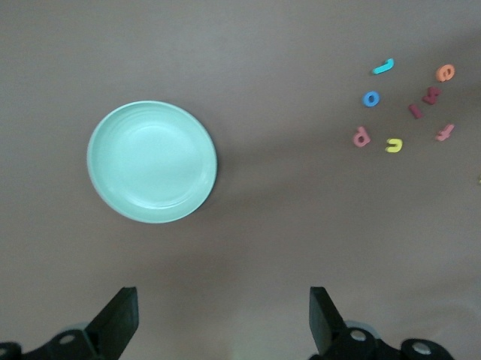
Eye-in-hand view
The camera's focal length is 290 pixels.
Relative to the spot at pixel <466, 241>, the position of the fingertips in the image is lower.
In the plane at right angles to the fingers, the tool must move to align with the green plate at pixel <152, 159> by 138 millimeters left and 74 millimeters up.
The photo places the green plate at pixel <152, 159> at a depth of 477 millimeters.
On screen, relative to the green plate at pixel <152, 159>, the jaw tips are lower.
